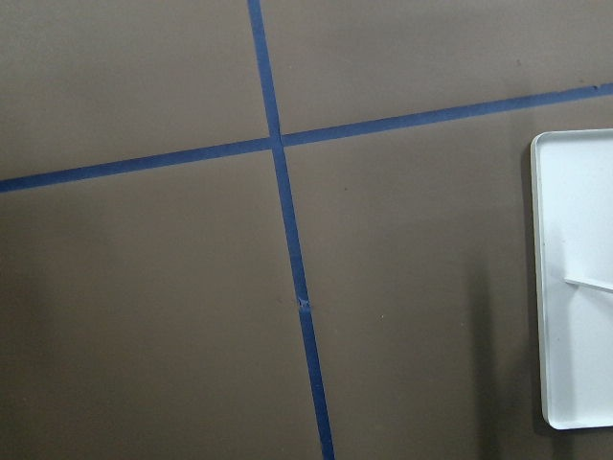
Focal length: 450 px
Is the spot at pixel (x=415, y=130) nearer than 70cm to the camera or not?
yes
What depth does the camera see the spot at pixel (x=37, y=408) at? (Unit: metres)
around 0.362m
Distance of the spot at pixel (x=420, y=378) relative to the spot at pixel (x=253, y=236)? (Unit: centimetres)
around 17.9cm
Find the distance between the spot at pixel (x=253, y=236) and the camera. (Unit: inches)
around 14.2in
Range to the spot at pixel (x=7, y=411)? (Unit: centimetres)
around 36.1cm
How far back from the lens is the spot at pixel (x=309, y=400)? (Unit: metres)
around 0.364m
